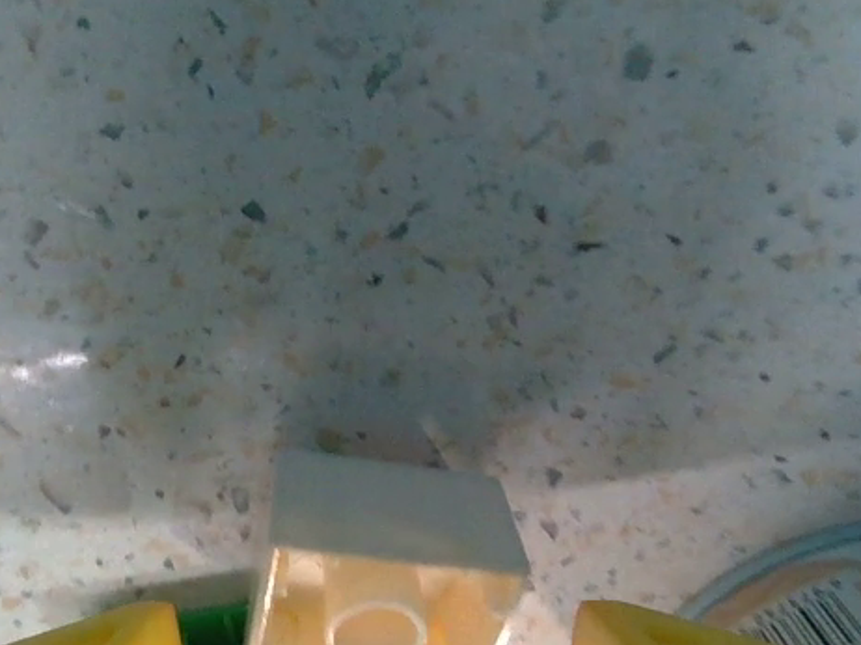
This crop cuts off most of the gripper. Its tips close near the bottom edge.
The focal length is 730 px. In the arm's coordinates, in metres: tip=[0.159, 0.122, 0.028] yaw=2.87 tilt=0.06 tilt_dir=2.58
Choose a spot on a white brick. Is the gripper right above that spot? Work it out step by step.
White brick: at (382, 601)
Spot straight below the gripper: (376, 630)
Offset right in the image ≈ 0.000 m
Offset up in the image ≈ 0.006 m
Image right, in the arm's axes = (cos(yaw), sin(yaw)) = (cos(2.87), sin(2.87)) = (-0.963, 0.268)
Image up, in the arm's axes = (-sin(yaw), cos(yaw)) = (-0.268, -0.963)
Move = offset right × image right + offset up × image up = 0.000 × (-0.963, 0.268) + 0.006 × (-0.268, -0.963) = (-0.002, -0.006) m
New position = tip + move = (0.159, 0.122) + (-0.002, -0.006) = (0.157, 0.116) m
Distance to move = √((-0.002)² + (-0.006)²) = 0.006 m
Lined up (within 0.02 m)? 0.006 < 0.02, so yes
